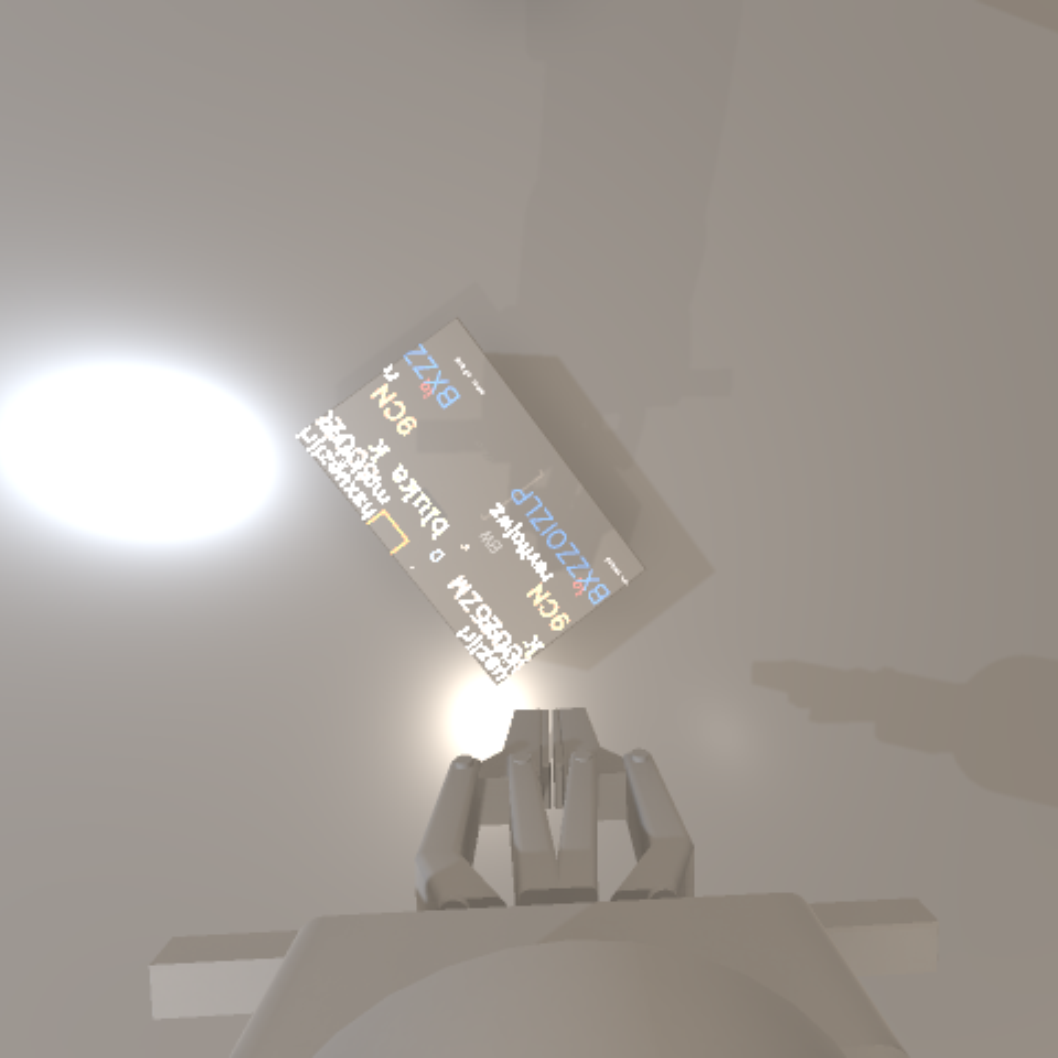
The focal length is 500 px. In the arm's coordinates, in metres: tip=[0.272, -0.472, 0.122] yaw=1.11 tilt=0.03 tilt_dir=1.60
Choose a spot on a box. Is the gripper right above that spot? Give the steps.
Box: at (472, 501)
Where the gripper would land: (539, 626)
Gap right in the picture ≈ -0.033 m
Gap up in the picture ≈ 0.076 m
Picture right, in the arm's axes = (cos(yaw), sin(yaw)) = (cos(1.11), sin(1.11)) = (0.445, 0.896)
Picture up, in the arm's axes = (-sin(yaw), cos(yaw)) = (-0.896, 0.445)
Move = gap right * picture right + gap up * picture up = -0.033 * (0.445, 0.896) + 0.076 * (-0.896, 0.445) = (-0.083, 0.004) m
New position = tip + move = (0.272, -0.472) + (-0.083, 0.004) = (0.189, -0.468) m
Length of the move = sqrt((-0.083)^2 + 0.004^2) = 0.083 m
Lined up (within 0.02 m)? 0.083 >= 0.02, so no
